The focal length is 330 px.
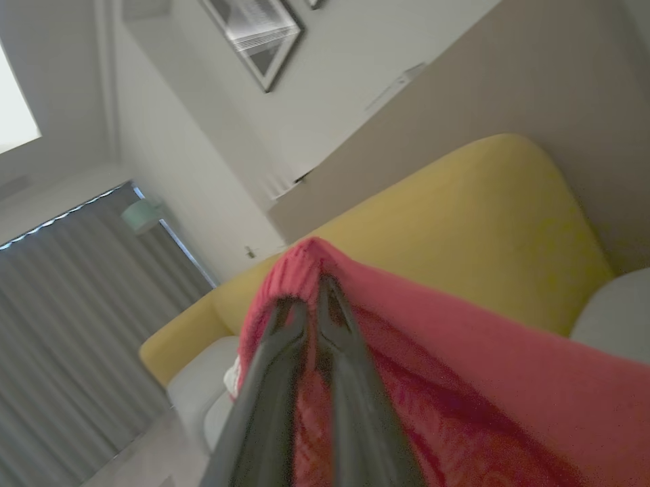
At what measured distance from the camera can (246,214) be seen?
202.4cm

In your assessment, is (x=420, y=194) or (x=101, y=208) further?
(x=101, y=208)

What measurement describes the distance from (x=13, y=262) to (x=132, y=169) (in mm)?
1326

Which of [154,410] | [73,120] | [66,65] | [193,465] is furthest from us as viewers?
[154,410]

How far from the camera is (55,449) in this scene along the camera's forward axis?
248.8 centimetres

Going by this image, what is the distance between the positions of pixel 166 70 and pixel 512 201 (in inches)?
74.98

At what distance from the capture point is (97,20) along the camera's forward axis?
195.3 centimetres

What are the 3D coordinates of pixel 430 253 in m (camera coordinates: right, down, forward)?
(0.245, 0.025, 0.781)

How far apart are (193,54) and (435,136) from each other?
63.27 inches

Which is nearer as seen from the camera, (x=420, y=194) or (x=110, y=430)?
(x=420, y=194)

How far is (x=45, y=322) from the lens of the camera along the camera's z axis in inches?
106.66

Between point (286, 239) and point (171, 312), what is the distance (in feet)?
6.67

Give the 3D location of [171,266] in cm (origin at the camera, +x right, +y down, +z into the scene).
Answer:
(-160.5, 23.7, 338.1)

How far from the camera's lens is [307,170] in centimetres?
180.3

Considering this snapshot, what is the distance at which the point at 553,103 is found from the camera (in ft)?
2.45

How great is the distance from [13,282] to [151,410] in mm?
1665

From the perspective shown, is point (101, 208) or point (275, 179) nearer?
point (275, 179)

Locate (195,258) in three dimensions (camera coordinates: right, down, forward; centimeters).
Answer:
(-133.3, 15.0, 334.2)

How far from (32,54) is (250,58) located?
4.596ft

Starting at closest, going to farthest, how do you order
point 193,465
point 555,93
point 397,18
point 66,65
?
point 555,93 → point 397,18 → point 193,465 → point 66,65

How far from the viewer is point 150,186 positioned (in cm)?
308.4

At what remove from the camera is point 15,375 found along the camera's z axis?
250.4 centimetres

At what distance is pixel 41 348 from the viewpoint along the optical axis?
104.19 inches
